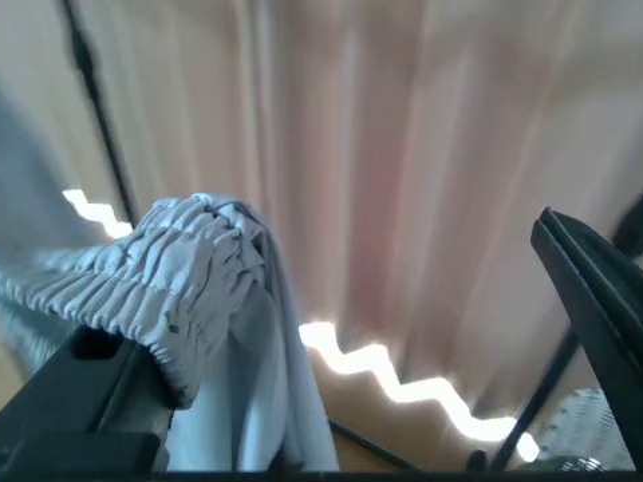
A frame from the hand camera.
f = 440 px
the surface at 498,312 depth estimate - 82 cm
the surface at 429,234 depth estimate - 79 cm
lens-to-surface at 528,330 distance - 80 cm
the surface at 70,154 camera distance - 130 cm
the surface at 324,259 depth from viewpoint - 98 cm
